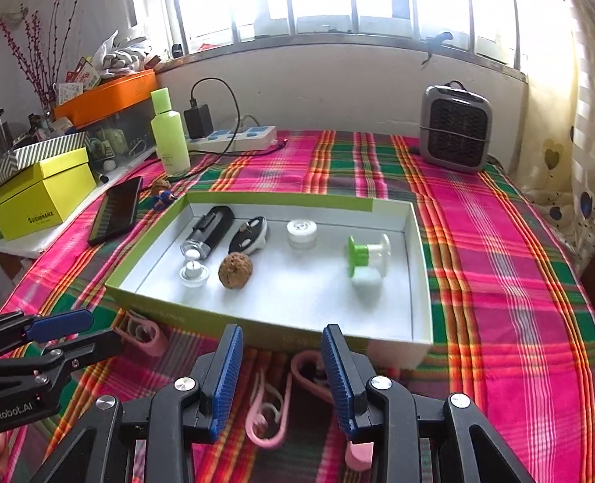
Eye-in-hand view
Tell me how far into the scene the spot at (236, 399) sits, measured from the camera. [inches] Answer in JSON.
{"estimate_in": 5.6}
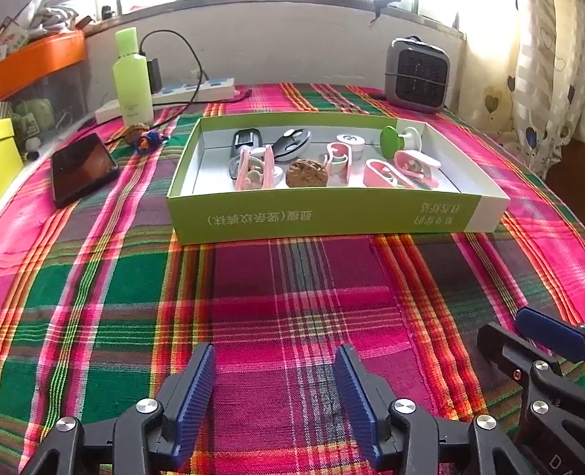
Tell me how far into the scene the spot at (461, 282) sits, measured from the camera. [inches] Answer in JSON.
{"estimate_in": 6.2}
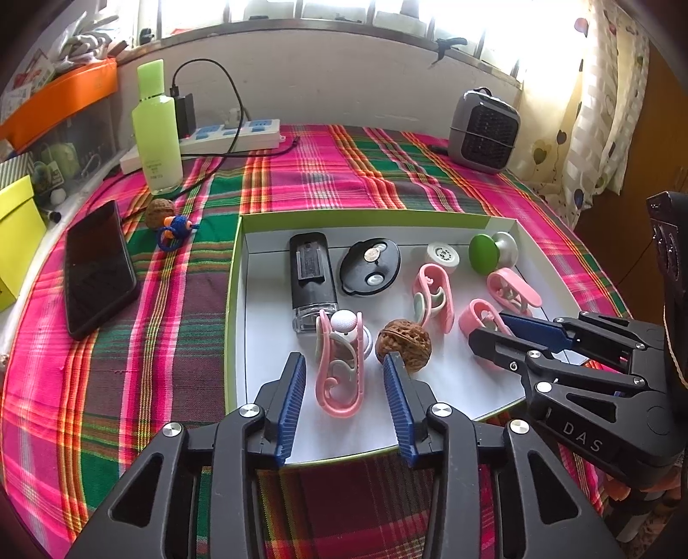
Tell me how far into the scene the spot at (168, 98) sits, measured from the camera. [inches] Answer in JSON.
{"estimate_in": 6.7}
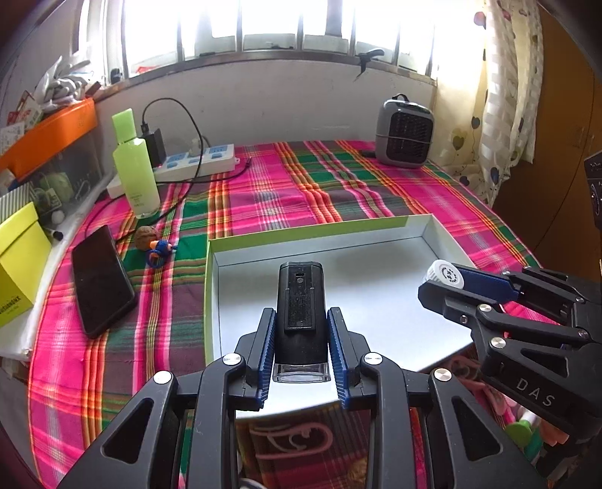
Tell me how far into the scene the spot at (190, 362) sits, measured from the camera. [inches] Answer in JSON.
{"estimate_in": 5.9}
